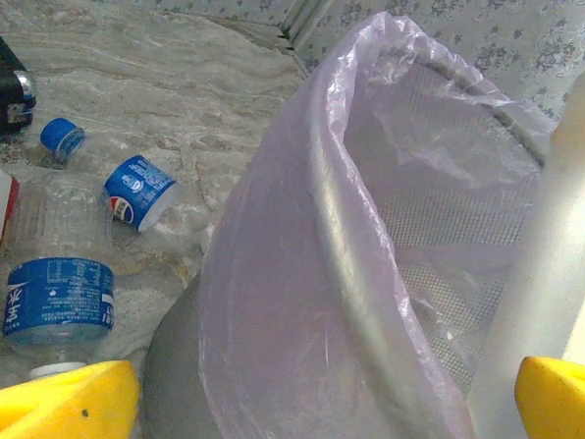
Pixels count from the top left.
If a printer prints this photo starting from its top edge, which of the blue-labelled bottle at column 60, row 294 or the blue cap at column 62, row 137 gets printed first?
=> the blue cap
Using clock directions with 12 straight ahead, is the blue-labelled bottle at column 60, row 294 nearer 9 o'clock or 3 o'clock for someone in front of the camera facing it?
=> 3 o'clock
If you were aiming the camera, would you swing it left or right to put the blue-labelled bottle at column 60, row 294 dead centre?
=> left
